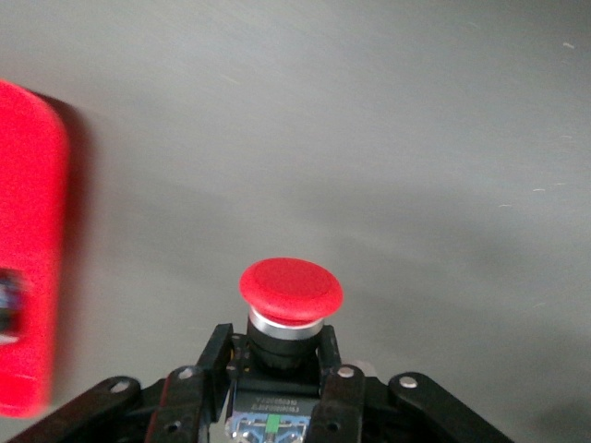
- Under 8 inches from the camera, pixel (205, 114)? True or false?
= False.
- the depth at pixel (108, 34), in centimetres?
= 26.6
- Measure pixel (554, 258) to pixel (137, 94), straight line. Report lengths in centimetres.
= 34.7
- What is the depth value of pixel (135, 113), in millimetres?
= 281
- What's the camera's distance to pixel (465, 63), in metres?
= 0.241
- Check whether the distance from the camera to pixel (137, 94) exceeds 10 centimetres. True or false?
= True.
